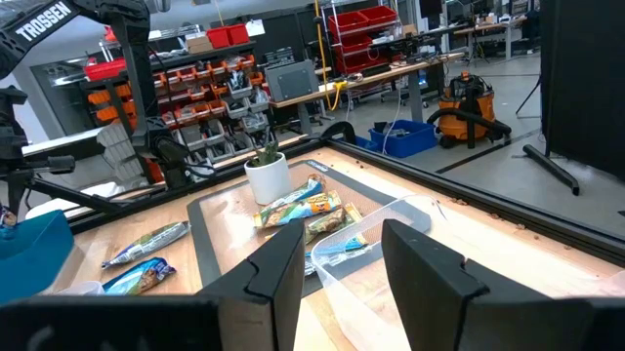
Estimate the camera's range to point x=149, y=151. Reply in plain English.

About 658 mm from the camera.

Estimate the camera's range to point x=603, y=224. Reply in plain English.

About 1508 mm from the camera.

Estimate the camera's range to point x=145, y=222. Reply in plain English.

About 615 mm from the camera.

Estimate the camera's range to point x=415, y=171. Reply in plain English.

About 523 mm from the camera.

Estimate the camera's range to point x=85, y=38. Reply in plain English.

About 4395 mm from the camera.

